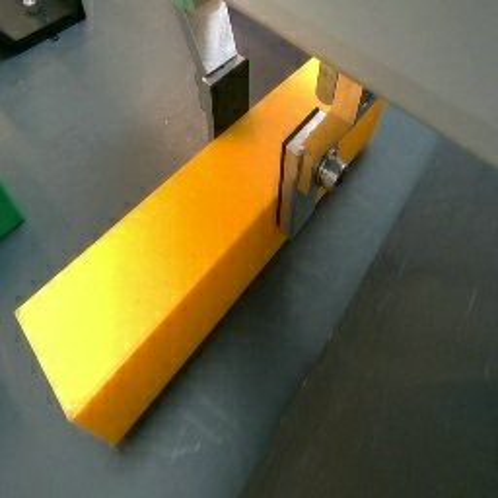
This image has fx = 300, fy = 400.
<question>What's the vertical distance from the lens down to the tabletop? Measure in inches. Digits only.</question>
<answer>5.4</answer>
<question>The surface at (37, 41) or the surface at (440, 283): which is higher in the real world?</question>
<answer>surface at (440, 283)</answer>
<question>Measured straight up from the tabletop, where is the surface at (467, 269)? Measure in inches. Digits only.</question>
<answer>1.7</answer>
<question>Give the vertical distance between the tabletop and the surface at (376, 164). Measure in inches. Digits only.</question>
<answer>0.0</answer>
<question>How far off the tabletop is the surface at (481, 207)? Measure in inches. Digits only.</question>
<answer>1.6</answer>
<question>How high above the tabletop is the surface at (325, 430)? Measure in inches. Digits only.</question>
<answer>0.9</answer>
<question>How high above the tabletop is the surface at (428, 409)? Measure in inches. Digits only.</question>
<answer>1.8</answer>
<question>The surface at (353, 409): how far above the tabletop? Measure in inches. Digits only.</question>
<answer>1.1</answer>
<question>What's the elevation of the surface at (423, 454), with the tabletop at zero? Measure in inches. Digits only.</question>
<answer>1.9</answer>
